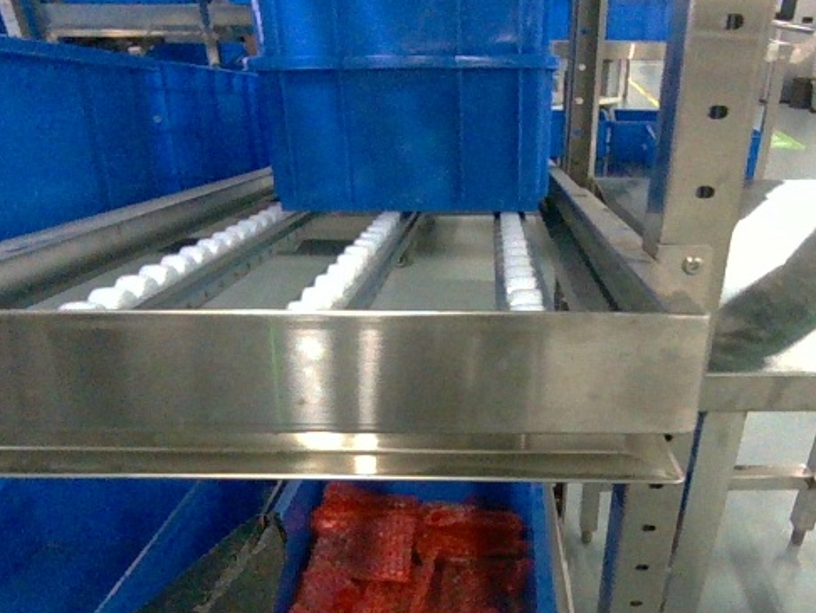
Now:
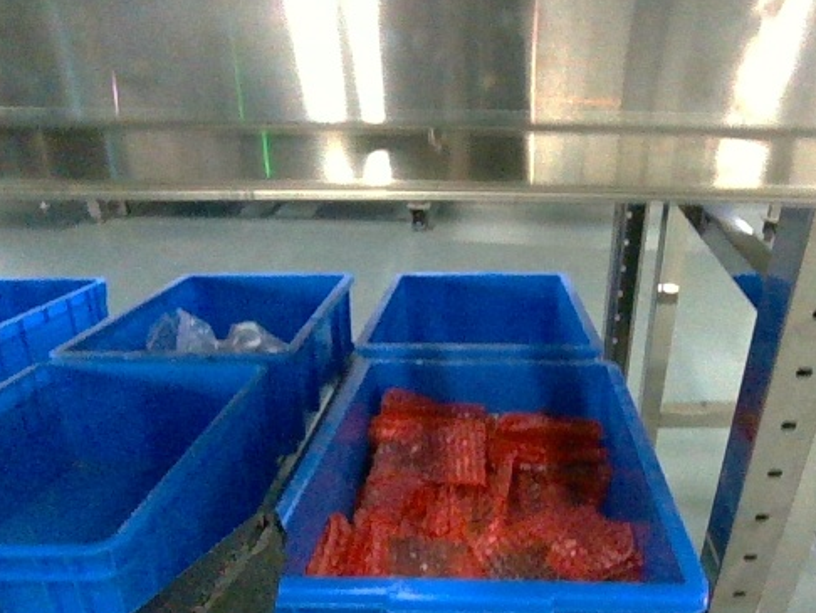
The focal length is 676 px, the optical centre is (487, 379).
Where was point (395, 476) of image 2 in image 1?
[328, 572]
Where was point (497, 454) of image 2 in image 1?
[424, 548]
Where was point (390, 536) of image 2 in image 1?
out of view
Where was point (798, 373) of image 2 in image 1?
[646, 529]
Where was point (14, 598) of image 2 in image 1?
out of view
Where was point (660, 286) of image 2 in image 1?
hidden
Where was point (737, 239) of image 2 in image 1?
hidden
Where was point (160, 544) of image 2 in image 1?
out of view
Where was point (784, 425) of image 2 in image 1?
[641, 567]
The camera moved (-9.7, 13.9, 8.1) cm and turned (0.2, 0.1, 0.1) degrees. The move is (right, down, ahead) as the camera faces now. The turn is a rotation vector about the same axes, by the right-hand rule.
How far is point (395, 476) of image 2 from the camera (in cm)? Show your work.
Same point in image 1: (328, 572)
Lens distortion: small
Without the rotation = (328, 572) rotated by (-0.2, -0.1, -0.1) degrees = (327, 575)
Shift in y = 575 − 476 = 99 px
Pixels from centre = 575 − 379 = 196 px
Depth = (focal length × move down − pixels from centre × move ahead) ÷ shift = (676 × 13.9 − 196 × 8.1) ÷ 99 = (9396.4 − 1587.6) ÷ 99 = 7808.8 ÷ 99 = 78.9 cm
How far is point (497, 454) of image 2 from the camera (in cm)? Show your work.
Same point in image 1: (424, 548)
Lens distortion: small
Without the rotation = (424, 548) rotated by (-0.2, -0.1, -0.1) degrees = (423, 551)
Shift in y = 551 − 454 = 97 px
Pixels from centre = 551 − 379 = 172 px
Depth = (focal length × move down − pixels from centre × move ahead) ÷ shift = (676 × 13.9 − 172 × 8.1) ÷ 97 = (9396.4 − 1393.2) ÷ 97 = 8003.2 ÷ 97 = 82.5 cm
